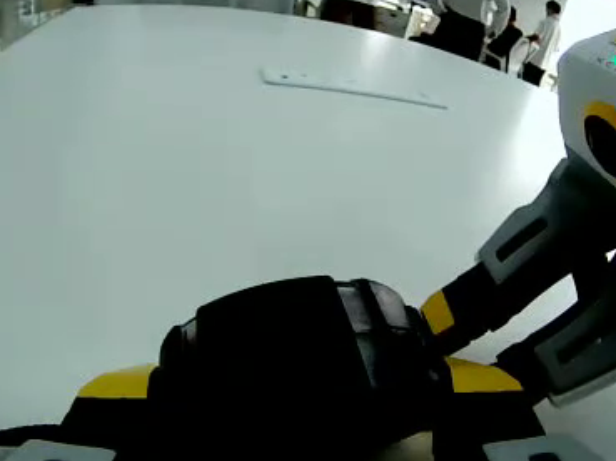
Depth to the tape measure at (296, 431), please. (in centimetres)
Answer:
Approx. 7.1cm
Find the depth of point (252, 72). (in centimetres)
Answer:
Approx. 41.1cm
Say which is more distant from the camera: point (216, 65) or point (62, 84).
Answer:
Point (216, 65)
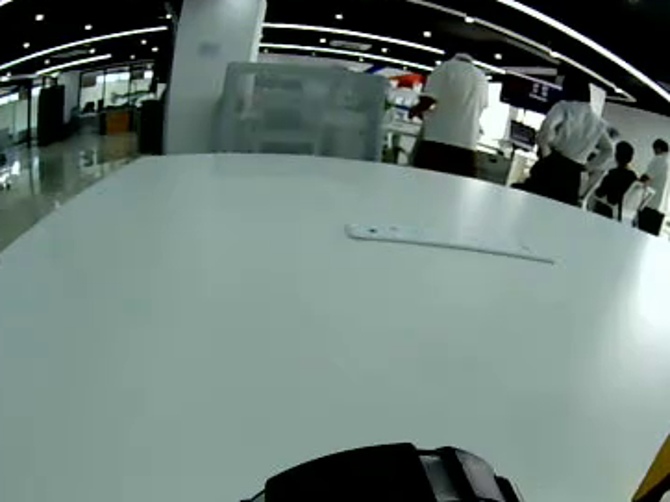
Depth to point (132, 317), please. (in centimetres)
Answer:
Approx. 25.6cm
Find the depth of point (483, 334). (in centimetres)
Answer:
Approx. 28.0cm
Say which is more distant from the camera: point (247, 310) or point (282, 404).
Answer:
Point (247, 310)
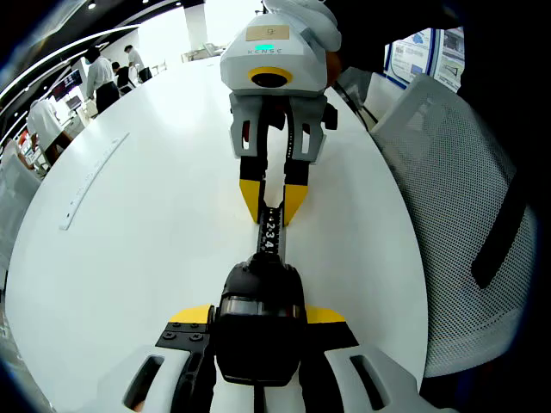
Depth to point (375, 240), please. (in centimetres)
Answer:
Approx. 18.1cm
Find the depth of point (158, 111). (in centimetres)
Answer:
Approx. 41.0cm
Say which is more distant from the camera: the blade at (271, 231) or point (209, 119).
Answer:
Point (209, 119)
